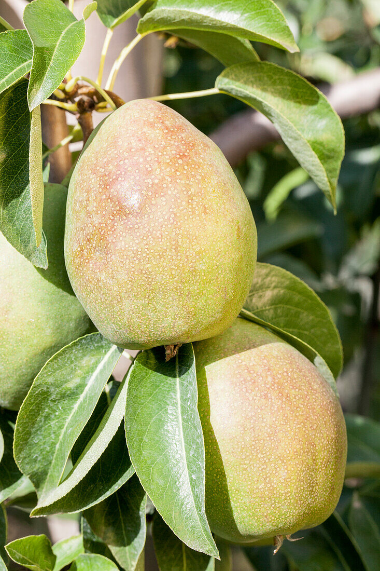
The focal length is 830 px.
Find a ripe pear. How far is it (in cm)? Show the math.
Position in the image: (157, 231)
Edge pixels: (138, 101), (174, 344)
Span in the image = √((174 − 138)² + (344 − 101)²) = 246 px
Physical span ≈ 9.2 cm
Distance = focal length × physical span / span in the image = 830 × 9.2 / 246 = 31.0 cm
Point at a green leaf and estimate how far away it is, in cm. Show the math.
Position in the image: (170, 441)
Edge pixels: (153, 350), (188, 546)
Span in the image = √((188 − 153)² + (546 − 350)²) = 199 px
Physical span ≈ 7.6 cm
Distance = focal length × physical span / span in the image = 830 × 7.6 / 199 = 31.7 cm
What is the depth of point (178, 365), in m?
0.34
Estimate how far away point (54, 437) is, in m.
0.34
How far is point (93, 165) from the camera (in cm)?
31.6
